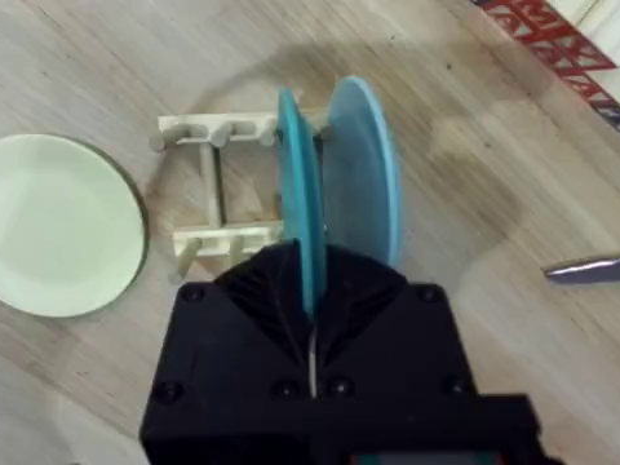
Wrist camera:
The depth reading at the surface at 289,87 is 10.9 in.
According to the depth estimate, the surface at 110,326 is 12.3 in from the camera.
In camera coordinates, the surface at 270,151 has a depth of 11.2 in.
